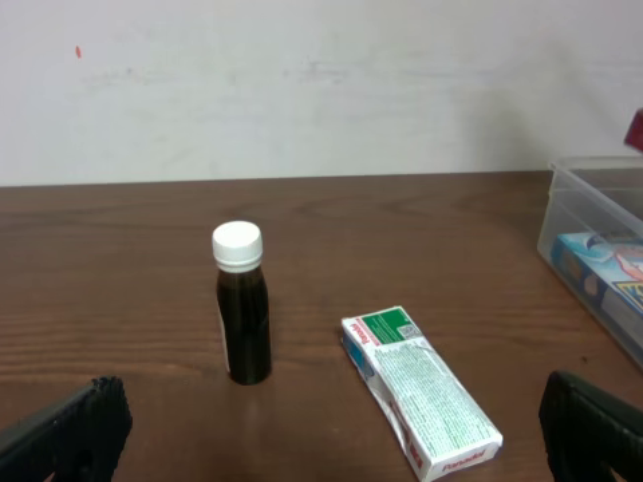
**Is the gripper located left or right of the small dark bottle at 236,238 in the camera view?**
Right.

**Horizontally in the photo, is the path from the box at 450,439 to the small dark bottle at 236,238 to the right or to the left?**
Left.

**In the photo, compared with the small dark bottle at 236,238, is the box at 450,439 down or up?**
Down.

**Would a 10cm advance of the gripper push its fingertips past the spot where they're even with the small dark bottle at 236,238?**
No.

